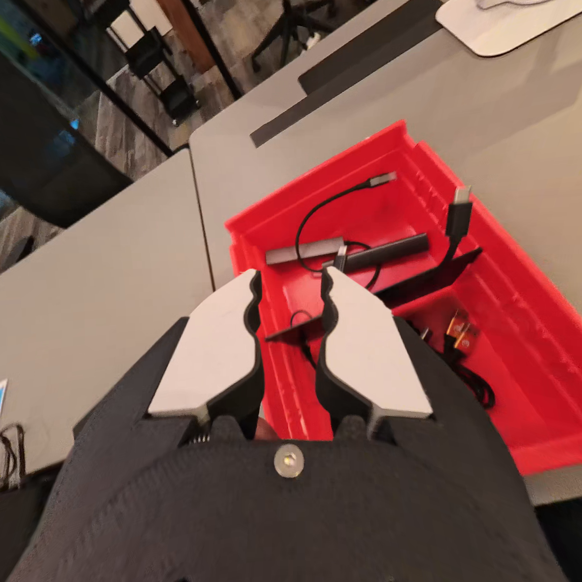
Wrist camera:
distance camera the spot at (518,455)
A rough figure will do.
7 inches.
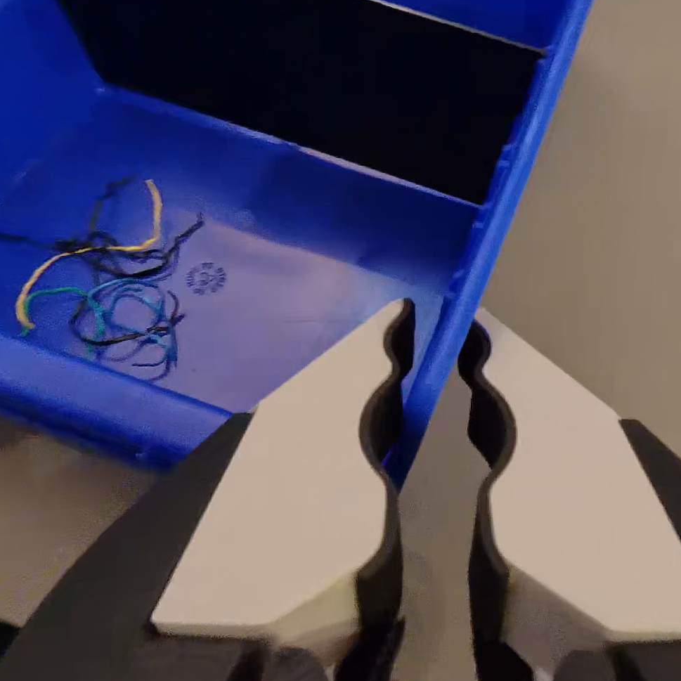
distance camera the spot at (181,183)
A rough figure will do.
10 inches.
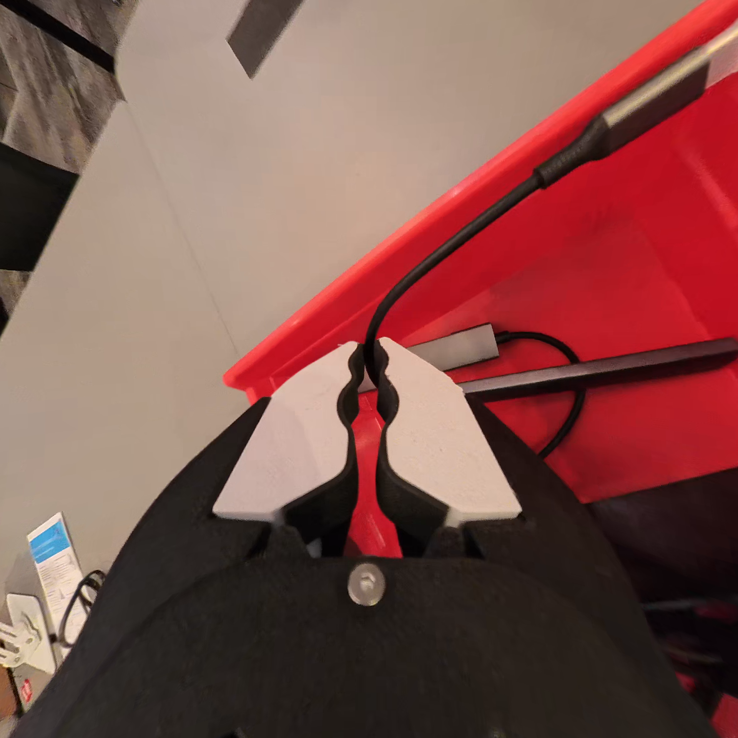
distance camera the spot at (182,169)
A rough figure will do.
12 inches.
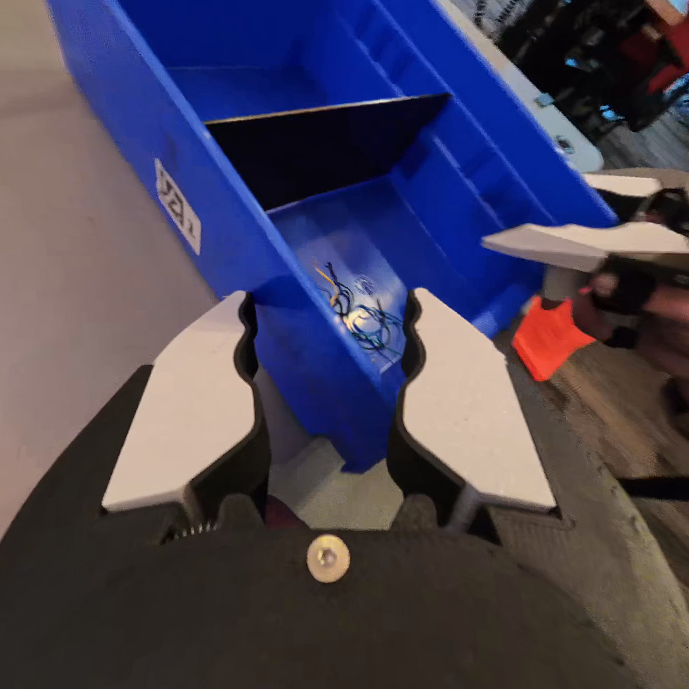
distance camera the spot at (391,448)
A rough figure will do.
3 inches.
